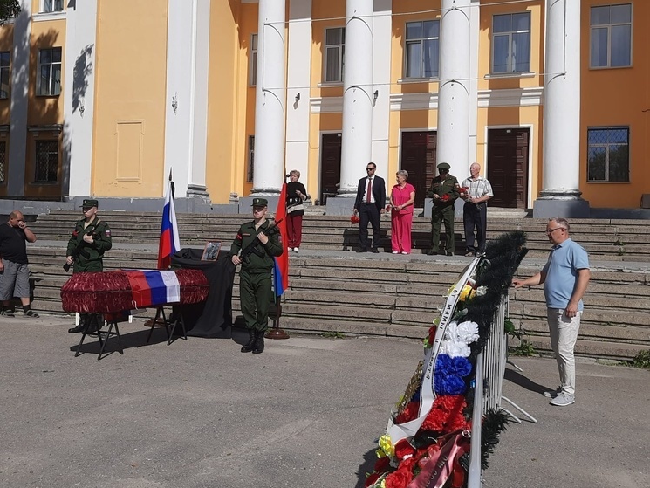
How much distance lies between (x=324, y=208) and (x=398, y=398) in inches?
628

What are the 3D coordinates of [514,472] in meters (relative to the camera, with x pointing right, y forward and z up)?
(1.33, 4.78, -1.61)

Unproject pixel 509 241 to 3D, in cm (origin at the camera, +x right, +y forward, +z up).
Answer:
(120, 442, 2)

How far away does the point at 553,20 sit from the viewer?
18.4m

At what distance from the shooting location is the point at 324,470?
4734mm

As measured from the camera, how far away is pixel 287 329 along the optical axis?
1027 centimetres

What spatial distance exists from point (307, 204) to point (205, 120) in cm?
449

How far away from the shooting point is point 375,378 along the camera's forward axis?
24.5 ft

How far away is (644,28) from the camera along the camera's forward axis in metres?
20.9

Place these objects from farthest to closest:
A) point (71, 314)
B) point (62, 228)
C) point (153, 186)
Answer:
point (153, 186) > point (62, 228) > point (71, 314)

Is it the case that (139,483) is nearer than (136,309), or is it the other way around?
(139,483)

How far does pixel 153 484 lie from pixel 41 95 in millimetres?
26523

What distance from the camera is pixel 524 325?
30.4 feet

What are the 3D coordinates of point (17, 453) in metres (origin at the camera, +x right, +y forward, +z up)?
(-2.24, 4.94, -1.53)

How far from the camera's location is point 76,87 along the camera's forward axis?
23.4m

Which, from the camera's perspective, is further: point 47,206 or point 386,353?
point 47,206

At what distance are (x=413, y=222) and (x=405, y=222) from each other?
2.14 m

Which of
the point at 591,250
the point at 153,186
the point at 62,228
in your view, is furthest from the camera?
the point at 153,186

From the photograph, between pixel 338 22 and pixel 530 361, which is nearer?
pixel 530 361

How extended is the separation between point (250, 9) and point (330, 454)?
22.4 meters

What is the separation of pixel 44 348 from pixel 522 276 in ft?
23.4

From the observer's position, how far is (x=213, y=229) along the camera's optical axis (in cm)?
1717

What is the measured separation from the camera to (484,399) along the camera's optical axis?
4258 mm
